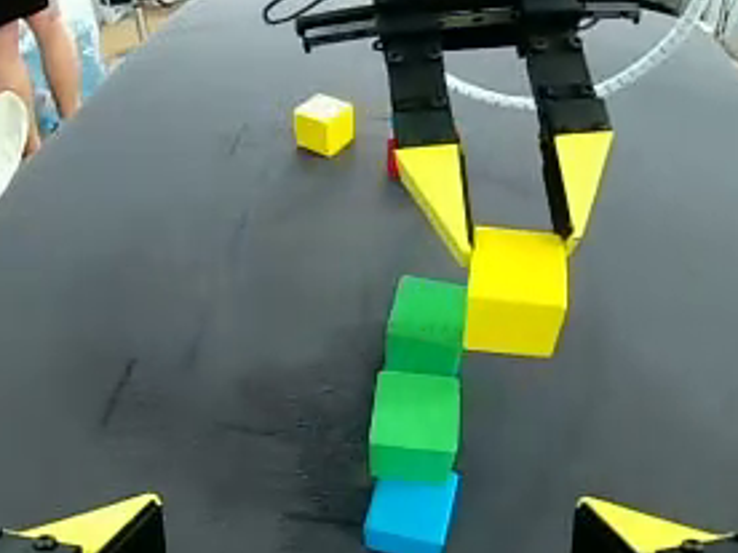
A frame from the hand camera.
the green cube near 413,423 width across ... 3.1 cm
further back: the yellow cube near 514,300 or the green cube near 413,423 ... The green cube
depth to the blue cube near 407,522 ... 19.7 cm
